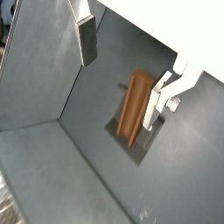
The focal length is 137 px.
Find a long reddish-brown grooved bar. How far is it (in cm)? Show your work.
Position in the image: (133, 107)
Endpoints: (124, 136), (144, 72)
Apparent size = √((144 - 124)² + (136 - 72)²) = 67 px
Real size ≈ 15.5 cm
Depth = focal length × real size / apparent size = 137 × 15.5 / 67 = 31.7 cm
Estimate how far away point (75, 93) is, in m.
0.476
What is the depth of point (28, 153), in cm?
45.1
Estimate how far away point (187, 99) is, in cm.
32.5
